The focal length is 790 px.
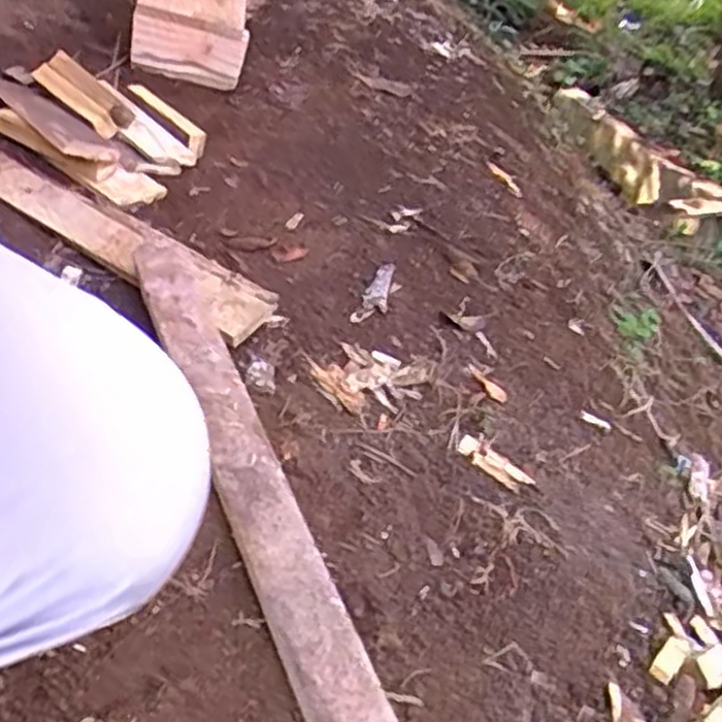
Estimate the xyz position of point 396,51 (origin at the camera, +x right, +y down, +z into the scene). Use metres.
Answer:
(0.094, -0.821, 2.077)

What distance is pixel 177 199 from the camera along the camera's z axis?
1186 millimetres

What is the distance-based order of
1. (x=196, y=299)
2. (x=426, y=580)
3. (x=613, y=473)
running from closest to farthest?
(x=426, y=580) < (x=196, y=299) < (x=613, y=473)

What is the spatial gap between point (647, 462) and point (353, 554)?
2.019 feet

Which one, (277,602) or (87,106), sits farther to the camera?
(87,106)

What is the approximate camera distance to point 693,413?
2.041 metres

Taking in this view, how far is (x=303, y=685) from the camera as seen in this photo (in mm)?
619

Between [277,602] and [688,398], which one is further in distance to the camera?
[688,398]

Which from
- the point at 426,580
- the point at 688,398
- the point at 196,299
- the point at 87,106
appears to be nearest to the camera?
the point at 426,580

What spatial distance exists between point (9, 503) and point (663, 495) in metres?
1.024

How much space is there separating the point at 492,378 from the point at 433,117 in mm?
877

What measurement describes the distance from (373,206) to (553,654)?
0.821 m

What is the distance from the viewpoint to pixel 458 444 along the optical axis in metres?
0.919

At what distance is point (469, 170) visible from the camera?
1.589 metres

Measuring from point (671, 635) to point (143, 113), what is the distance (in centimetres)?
108.6

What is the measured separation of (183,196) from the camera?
120.3cm

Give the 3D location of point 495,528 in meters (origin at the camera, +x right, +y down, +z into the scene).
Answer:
(0.142, 0.177, 0.845)

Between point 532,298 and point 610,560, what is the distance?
1.549 feet

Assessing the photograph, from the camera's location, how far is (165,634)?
2.093 feet

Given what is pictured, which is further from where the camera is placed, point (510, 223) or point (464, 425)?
point (510, 223)

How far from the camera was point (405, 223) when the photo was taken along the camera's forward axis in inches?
51.32

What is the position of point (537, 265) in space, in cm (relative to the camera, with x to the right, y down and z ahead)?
(31.3, -16.9, 140.0)

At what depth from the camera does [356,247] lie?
1.195m
